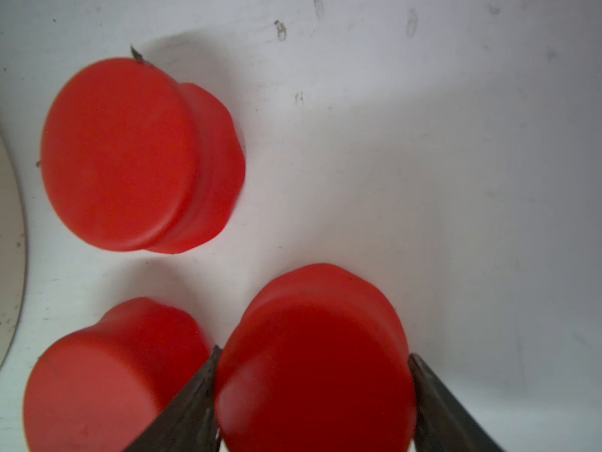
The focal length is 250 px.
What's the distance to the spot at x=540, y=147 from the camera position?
It's roughly 3.4 inches from the lens.
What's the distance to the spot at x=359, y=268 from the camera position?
It's roughly 4.1 inches from the lens.
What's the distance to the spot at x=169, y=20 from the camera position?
It's roughly 4.6 inches from the lens.
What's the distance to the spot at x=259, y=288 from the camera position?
It's roughly 4.4 inches from the lens.
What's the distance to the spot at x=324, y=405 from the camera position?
It's roughly 3.0 inches from the lens.
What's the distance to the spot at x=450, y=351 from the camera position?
It's roughly 3.8 inches from the lens.
